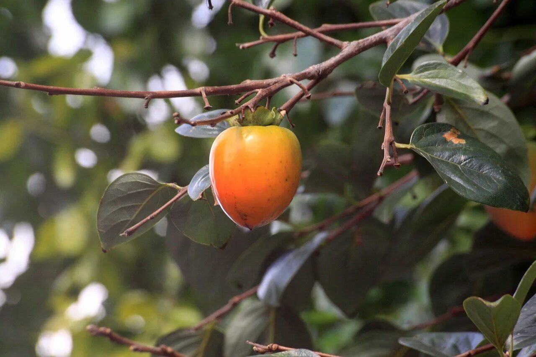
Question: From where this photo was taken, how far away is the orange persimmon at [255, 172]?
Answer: approx. 52.2 cm

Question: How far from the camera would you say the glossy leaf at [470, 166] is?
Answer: approx. 54.5 cm

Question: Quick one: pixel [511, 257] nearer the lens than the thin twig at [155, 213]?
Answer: no

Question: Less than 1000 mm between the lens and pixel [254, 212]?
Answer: yes

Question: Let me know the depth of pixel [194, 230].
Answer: approx. 62.0 cm

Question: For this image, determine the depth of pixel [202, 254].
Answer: approx. 83.2 cm

